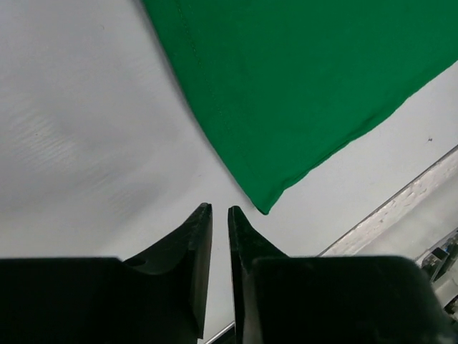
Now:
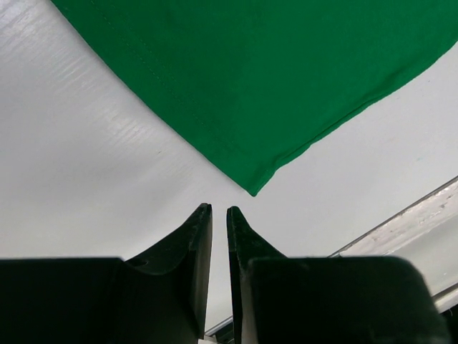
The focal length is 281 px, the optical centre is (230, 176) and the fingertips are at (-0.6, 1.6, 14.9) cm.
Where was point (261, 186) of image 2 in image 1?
[272, 205]
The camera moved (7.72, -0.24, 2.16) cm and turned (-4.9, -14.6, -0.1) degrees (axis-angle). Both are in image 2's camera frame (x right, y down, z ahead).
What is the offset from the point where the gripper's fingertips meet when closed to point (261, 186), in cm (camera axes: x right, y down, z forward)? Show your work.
Match in image 1: (272, 205)
Lens distortion: small
Without the rotation = (272, 205) rotated by (4.9, 14.6, 0.1) degrees = (349, 182)
Shift in x = 349 - 261 = 88 px
Pixels from centre = 349 - 230 = 119 px
Depth = (focal length × move right - pixels from centre × move ahead) / shift = (281 × 7.72 - 119 × 2.16) / 88 = (2169.32 - 257.04) / 88 = 1912.28 / 88 = 21.7 cm
Right of the camera = (x - centre x) × depth / focal length = (261 - 230) × 21.7 / 281 = 2.4 cm
Down from the camera = (y - centre y) × depth / focal length = (186 - 176) × 21.7 / 281 = 0.8 cm
From the fingertips = (right, down, depth) - fingertips = (2.4, 0.8, 21.7) - (-0.6, 1.6, 14.9) = (3.0, -0.8, 6.8) cm
Would closing now pinch that exact spot? no
